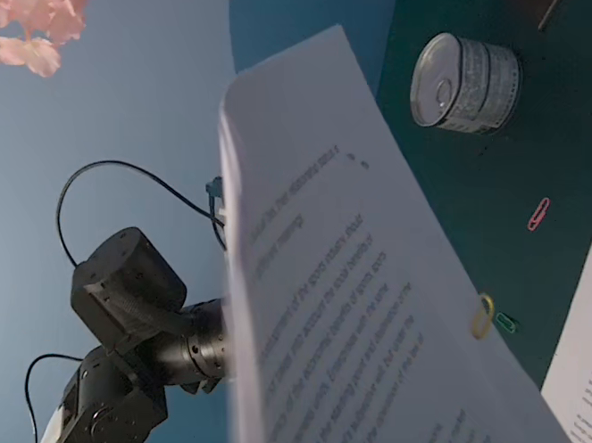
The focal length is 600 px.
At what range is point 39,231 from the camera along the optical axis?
0.768m

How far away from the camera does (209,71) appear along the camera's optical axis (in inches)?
31.18

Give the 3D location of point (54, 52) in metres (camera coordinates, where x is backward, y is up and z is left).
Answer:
(-0.433, 0.114, 0.177)

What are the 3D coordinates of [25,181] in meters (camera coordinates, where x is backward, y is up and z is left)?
(-0.750, 0.048, 0.350)

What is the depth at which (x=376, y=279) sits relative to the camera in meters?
0.134

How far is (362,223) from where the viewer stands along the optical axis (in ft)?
0.457

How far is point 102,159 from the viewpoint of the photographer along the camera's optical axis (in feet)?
2.541

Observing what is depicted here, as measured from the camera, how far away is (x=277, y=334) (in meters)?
0.106

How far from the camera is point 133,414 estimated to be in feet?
1.453

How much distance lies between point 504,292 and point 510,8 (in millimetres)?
239

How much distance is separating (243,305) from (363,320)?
1.23 inches

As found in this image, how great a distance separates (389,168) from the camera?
0.520 feet

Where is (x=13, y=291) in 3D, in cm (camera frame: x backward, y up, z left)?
(-77.5, -8.7, 38.2)

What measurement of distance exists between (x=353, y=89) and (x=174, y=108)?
65.9 centimetres

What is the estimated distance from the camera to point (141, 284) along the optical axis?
410mm
